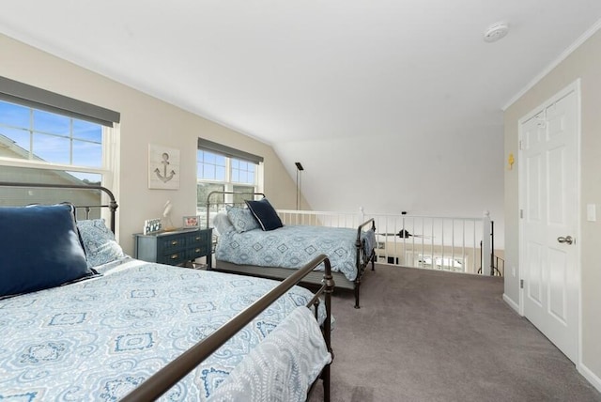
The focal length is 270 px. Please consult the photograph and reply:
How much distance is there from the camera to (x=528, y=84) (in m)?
2.62

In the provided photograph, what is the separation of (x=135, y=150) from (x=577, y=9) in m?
3.79

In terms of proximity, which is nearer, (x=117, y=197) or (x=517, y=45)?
(x=517, y=45)

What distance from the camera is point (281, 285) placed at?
1.04 metres

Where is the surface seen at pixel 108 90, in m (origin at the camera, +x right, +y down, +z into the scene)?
(-1.92, -1.10, 2.68)

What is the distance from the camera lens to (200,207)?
4070mm

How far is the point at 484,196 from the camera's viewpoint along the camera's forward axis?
523 cm

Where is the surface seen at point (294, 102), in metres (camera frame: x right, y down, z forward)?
(-0.08, -1.22, 3.32)

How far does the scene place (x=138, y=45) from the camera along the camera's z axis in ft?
7.03

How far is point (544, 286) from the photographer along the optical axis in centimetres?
233

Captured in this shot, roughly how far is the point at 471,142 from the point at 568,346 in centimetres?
329

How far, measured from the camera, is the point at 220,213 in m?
3.73

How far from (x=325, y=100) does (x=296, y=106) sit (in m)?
0.43

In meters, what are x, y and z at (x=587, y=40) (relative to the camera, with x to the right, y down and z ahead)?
(1.98, -1.11, 1.85)

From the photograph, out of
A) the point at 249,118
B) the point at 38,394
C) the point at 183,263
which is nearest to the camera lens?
the point at 38,394

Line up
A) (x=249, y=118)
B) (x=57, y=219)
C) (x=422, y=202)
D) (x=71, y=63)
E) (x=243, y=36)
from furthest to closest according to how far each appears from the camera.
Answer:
(x=422, y=202) > (x=249, y=118) > (x=71, y=63) > (x=243, y=36) > (x=57, y=219)

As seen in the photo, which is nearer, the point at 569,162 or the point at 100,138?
the point at 569,162

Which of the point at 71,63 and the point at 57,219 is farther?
the point at 71,63

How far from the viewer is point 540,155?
241 cm

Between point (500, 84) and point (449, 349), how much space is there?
2.54 m

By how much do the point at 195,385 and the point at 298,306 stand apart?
2.18ft

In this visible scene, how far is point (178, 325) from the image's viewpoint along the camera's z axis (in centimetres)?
106

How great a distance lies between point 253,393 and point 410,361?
1.59m
